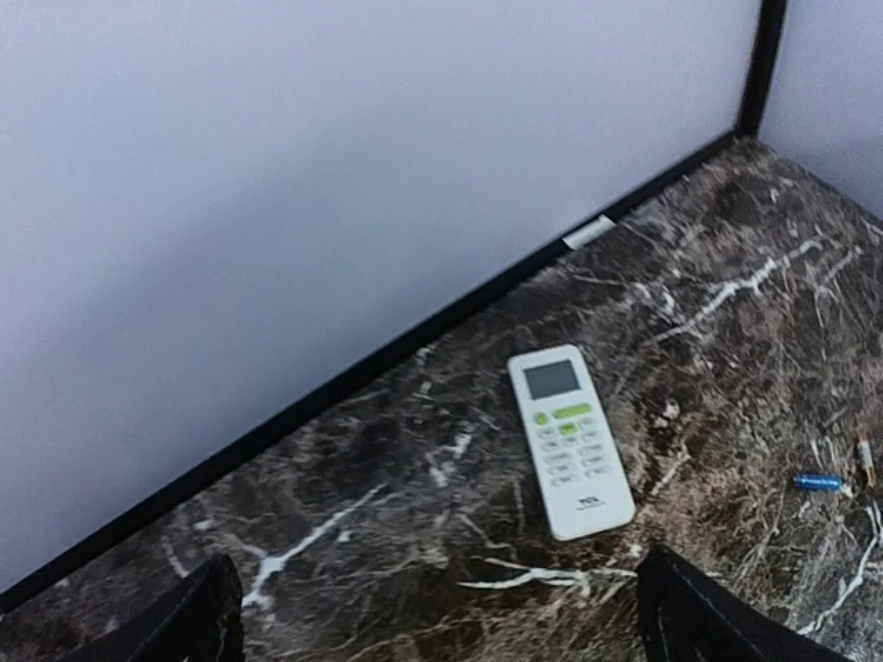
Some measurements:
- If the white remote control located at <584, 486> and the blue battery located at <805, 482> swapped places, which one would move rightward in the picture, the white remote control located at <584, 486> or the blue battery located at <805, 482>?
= the white remote control
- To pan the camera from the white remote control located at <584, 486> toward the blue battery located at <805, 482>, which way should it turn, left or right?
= right
